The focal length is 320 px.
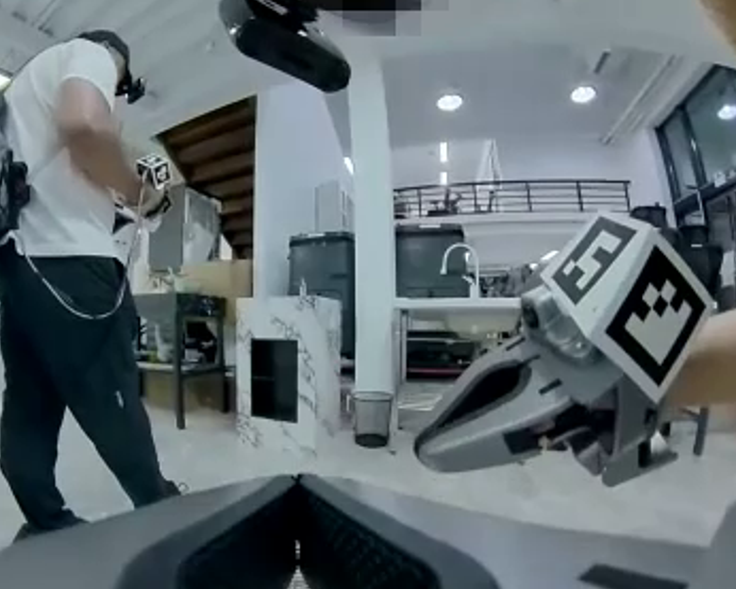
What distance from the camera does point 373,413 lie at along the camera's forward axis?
1771 mm

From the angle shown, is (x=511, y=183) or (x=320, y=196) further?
(x=511, y=183)

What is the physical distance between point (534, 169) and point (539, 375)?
899.0 cm

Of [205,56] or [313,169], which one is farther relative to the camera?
[313,169]

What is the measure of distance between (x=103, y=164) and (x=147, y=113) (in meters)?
2.756

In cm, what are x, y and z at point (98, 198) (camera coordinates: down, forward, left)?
(-23.9, 56.1, 59.9)

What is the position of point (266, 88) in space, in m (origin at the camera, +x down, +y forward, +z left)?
(-1.759, 2.382, 0.765)

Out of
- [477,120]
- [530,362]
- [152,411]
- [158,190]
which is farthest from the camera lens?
[477,120]

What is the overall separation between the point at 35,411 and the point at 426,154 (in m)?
9.337

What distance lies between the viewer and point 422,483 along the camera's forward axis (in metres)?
1.282

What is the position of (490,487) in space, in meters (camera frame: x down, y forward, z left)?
(0.800, 1.236, -0.552)

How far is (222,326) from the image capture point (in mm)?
2135

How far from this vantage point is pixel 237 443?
152.6 cm

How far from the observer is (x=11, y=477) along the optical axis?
17.25 inches

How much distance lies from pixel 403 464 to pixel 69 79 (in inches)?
72.40

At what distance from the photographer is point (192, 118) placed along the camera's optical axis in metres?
2.565

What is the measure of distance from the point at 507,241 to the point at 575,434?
26.589 ft

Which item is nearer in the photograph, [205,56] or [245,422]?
[245,422]

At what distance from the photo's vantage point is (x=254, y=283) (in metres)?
2.323

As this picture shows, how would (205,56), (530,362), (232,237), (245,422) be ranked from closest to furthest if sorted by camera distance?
(530,362)
(245,422)
(205,56)
(232,237)

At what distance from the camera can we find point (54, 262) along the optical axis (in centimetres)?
46.1

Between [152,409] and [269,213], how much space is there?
1.777m

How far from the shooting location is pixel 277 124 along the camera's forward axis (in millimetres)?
2650
